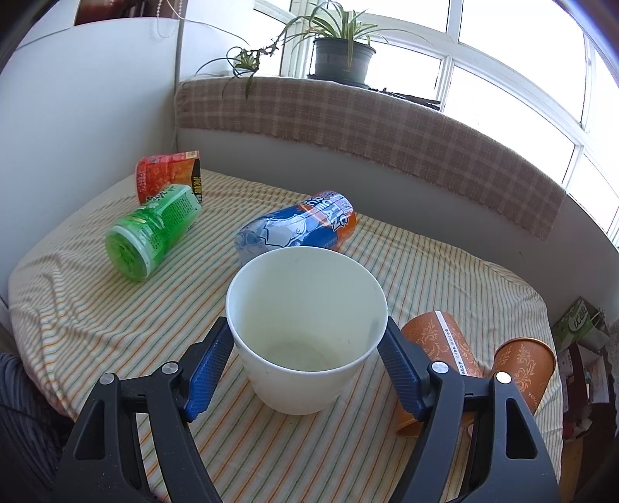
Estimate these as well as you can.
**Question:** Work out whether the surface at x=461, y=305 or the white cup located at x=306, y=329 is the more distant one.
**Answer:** the surface at x=461, y=305

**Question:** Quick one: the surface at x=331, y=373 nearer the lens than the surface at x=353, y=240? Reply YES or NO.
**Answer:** YES

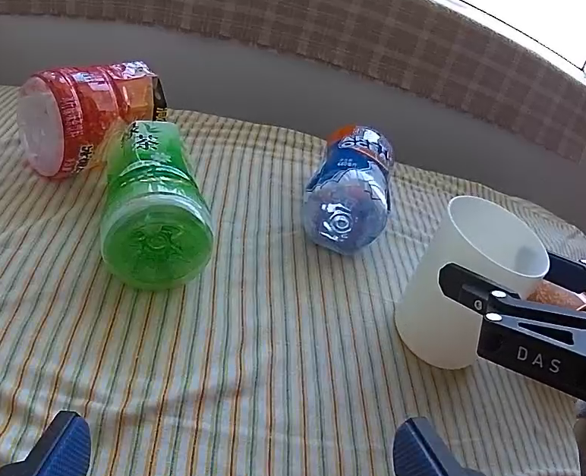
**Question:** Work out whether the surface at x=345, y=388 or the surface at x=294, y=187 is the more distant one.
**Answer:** the surface at x=294, y=187

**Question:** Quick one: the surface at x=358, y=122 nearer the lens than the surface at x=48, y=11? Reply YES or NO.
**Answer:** NO

